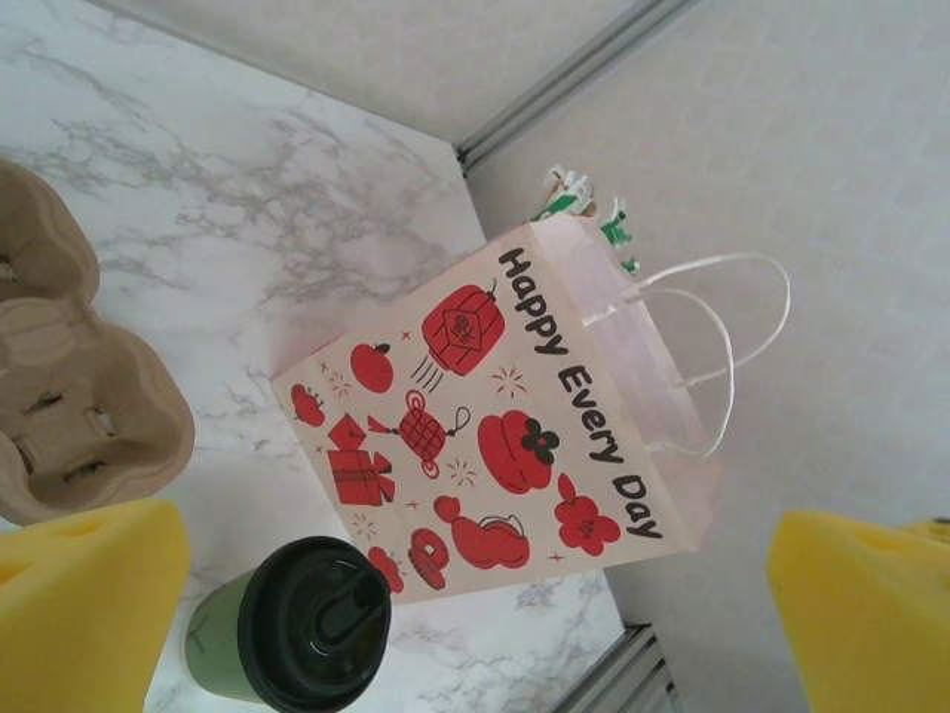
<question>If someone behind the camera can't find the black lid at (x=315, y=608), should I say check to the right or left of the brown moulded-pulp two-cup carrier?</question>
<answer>right</answer>
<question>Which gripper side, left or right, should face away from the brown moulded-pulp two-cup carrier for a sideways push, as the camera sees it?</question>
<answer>right</answer>
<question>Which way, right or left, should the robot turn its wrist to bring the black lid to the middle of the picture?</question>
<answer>left</answer>
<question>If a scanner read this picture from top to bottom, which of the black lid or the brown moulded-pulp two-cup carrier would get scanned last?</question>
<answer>the black lid</answer>
